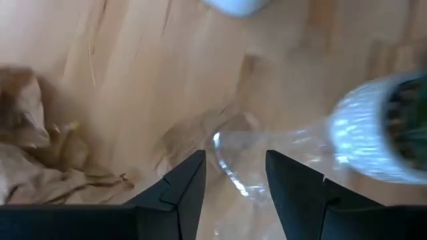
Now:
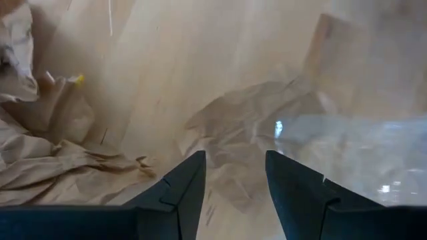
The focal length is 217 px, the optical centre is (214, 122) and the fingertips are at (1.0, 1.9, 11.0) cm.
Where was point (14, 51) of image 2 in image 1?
[31, 113]
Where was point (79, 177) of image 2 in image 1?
[81, 192]
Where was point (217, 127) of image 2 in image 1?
[175, 147]
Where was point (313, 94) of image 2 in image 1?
[241, 114]
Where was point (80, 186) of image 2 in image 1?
[83, 198]
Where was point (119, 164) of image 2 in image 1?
[109, 180]
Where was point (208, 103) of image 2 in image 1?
[167, 130]
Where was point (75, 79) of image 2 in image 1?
[73, 126]
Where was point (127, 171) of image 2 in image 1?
[114, 185]
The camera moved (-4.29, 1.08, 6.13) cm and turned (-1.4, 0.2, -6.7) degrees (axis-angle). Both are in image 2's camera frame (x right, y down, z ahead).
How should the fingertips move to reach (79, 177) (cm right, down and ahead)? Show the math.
Same point in image 1: (81, 192)
Lens distortion: small
Corrected for the turn = (81, 192) rotated by (1.4, -0.2, 6.7) degrees = (74, 170)
Parallax in y = 170 - 177 = -7 px, too small to triangulate
Estimated depth: about 11.4 cm
Right of the camera = (x - centre x) * depth / focal length = (79 - 214) * 11.4 / 217 = -7.1 cm
Down from the camera = (y - centre y) * depth / focal length = (177 - 122) * 11.4 / 217 = 2.9 cm
Offset = (right, down, depth) - fingertips = (-7.1, 2.9, 11.4) - (1.0, 1.9, 11.0) = (-8.1, 1.0, 0.4) cm
Between the fingers? no
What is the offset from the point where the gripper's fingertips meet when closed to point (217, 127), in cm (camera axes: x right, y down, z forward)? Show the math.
Same point in image 1: (175, 147)
Lens distortion: small
Corrected for the turn = (175, 147) rotated by (1.4, -0.2, 6.7) degrees = (172, 137)
Parallax in x = 172 - 217 = -45 px
Pixels from centre = 172 - 214 = -42 px
Depth = (focal length * move right - pixels from centre * move ahead) / parallax = (217 * (-4.29) - (-42) * 6.13) / (-45) = (-930.93 - (-257.46)) / (-45) = -673.47 / (-45) = 15.0 cm
Right of the camera = (x - centre x) * depth / focal length = (217 - 214) * 15.0 / 217 = 0.2 cm
Down from the camera = (y - centre y) * depth / focal length = (127 - 122) * 15.0 / 217 = 0.3 cm
Offset = (right, down, depth) - fingertips = (0.2, 0.3, 15.0) - (1.0, 1.9, 11.0) = (-0.8, -1.6, 4.0) cm
Between the fingers? no
